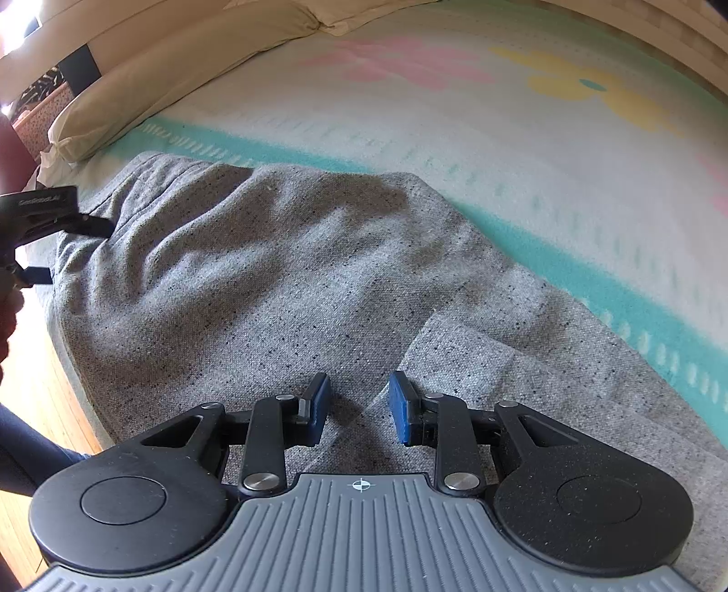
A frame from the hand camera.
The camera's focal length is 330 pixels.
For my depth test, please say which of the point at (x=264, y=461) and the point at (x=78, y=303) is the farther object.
the point at (x=78, y=303)
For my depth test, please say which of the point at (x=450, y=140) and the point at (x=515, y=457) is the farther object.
the point at (x=450, y=140)
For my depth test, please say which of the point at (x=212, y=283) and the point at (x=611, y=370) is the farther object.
the point at (x=212, y=283)
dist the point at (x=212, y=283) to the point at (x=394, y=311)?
96 millimeters
